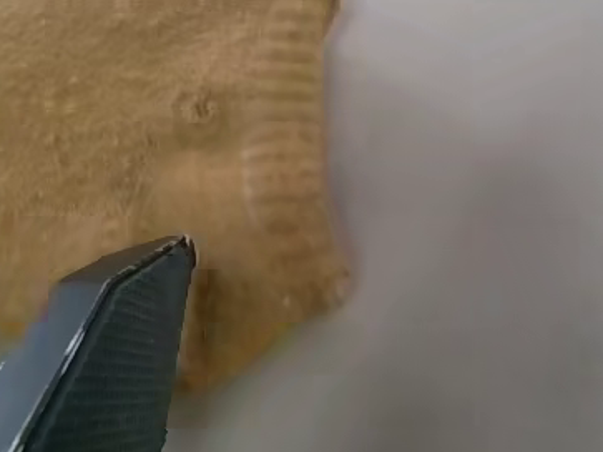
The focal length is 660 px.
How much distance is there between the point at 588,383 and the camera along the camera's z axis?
0.098 meters

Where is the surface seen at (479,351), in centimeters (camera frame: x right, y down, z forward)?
(2.8, 2.0, 10.4)

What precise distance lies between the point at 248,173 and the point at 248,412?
0.040m

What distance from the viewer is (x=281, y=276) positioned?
0.365ft

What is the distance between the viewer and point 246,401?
0.345 ft

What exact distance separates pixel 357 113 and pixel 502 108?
28 mm

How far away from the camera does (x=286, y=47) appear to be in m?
0.126

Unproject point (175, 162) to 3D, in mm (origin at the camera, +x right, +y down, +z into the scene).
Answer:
(-23, -12, 120)

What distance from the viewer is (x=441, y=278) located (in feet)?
0.360

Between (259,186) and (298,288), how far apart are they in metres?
0.019

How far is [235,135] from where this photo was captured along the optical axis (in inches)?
4.70

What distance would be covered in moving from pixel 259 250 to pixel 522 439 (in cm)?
5.1

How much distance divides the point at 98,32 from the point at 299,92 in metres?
0.046

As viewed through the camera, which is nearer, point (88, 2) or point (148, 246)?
point (148, 246)

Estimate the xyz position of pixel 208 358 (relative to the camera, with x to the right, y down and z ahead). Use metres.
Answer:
(-0.015, 0.021, 0.109)

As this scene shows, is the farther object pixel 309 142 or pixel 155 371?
pixel 309 142

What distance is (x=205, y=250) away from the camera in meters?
0.114

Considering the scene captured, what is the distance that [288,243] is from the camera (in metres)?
0.112

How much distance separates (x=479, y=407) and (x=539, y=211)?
3.6cm

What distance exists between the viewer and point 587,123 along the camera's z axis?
12.0 cm
